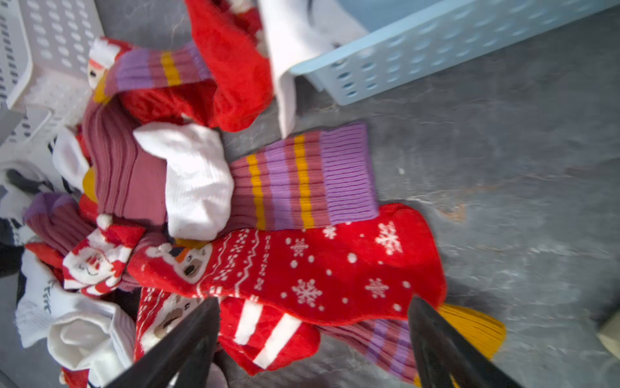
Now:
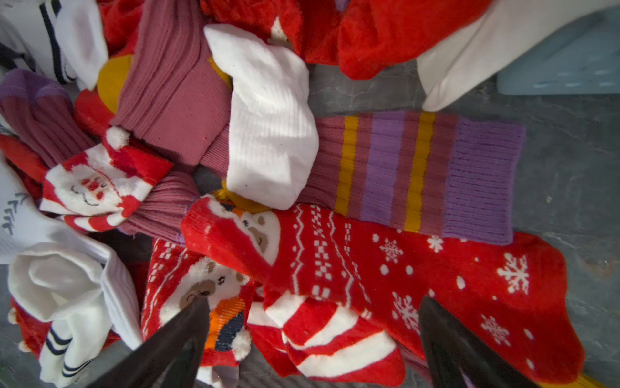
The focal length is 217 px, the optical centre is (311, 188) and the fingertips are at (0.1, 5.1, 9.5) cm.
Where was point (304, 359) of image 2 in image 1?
[257, 354]
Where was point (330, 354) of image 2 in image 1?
[265, 342]
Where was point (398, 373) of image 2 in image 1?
[310, 343]
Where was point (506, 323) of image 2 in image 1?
[388, 280]
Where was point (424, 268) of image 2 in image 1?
[322, 254]
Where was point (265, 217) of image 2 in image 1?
[206, 248]
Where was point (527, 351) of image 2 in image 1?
[399, 298]
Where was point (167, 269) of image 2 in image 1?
[149, 308]
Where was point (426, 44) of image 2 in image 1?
[261, 96]
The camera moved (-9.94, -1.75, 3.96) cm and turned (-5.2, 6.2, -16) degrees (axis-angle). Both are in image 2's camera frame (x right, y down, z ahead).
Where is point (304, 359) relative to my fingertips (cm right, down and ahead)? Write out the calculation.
Match in image 1: (257, 354)
Lens distortion: small
With the camera's turn undone = (257, 354) rotated by (5.2, -6.2, 16) degrees = (195, 308)
Parallax in x = 195 - 304 = -109 px
Pixels from centre = 195 - 311 = -116 px
Depth = (focal length * move right - pixels from centre * move ahead) / parallax = (217 * (-9.94) - (-116) * 3.96) / (-109) = (-2156.98 - (-459.36)) / (-109) = -1697.62 / (-109) = 15.6 cm
Right of the camera: about -0.5 cm
Down from the camera: about 11.4 cm
Offset = (right, down, depth) - fingertips = (-0.5, 11.4, 15.6) - (0.1, 5.1, 9.5) = (-0.6, 6.3, 6.1) cm
Between the fingers? no
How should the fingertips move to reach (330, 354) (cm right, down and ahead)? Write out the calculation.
Match in image 1: (265, 342)
Lens distortion: small
With the camera's turn undone = (265, 342) rotated by (5.2, -6.2, 16) degrees = (205, 298)
Parallax in x = 205 - 330 = -125 px
Pixels from centre = 205 - 311 = -106 px
Depth = (focal length * move right - pixels from centre * move ahead) / parallax = (217 * (-9.94) - (-106) * 3.96) / (-125) = (-2156.98 - (-419.76)) / (-125) = -1737.22 / (-125) = 13.9 cm
Right of the camera: about 1.2 cm
Down from the camera: about 9.9 cm
Offset = (right, down, depth) - fingertips = (1.2, 9.9, 13.9) - (0.1, 5.1, 9.5) = (1.1, 4.8, 4.4) cm
Between the fingers? no
